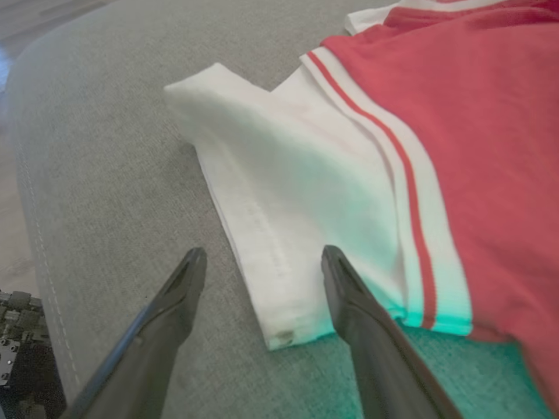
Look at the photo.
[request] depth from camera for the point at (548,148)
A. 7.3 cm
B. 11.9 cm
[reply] B
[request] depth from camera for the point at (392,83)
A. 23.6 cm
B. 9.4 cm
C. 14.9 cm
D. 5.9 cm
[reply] C
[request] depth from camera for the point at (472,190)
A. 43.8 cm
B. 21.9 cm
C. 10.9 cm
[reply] C
